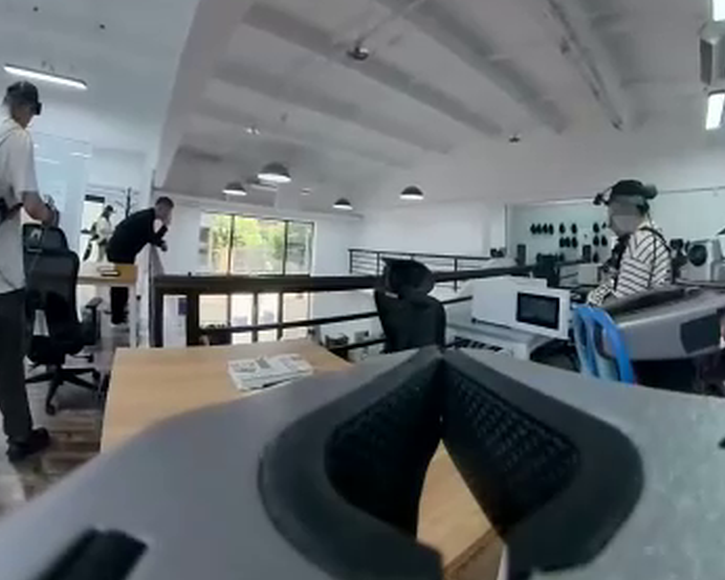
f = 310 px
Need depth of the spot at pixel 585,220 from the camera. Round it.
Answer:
It's 5.3 metres away.
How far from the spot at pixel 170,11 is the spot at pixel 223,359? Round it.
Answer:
Roughly 4.0 metres.
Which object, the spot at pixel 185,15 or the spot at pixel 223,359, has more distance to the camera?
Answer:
The spot at pixel 185,15 sits farther back.
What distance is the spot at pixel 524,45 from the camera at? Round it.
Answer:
Somewhere near 2.6 metres.
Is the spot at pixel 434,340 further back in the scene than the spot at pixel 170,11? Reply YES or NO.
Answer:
NO.
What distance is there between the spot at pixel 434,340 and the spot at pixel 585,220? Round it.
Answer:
About 5.9 metres.
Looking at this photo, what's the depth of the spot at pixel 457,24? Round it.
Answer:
Its depth is about 2.5 metres.
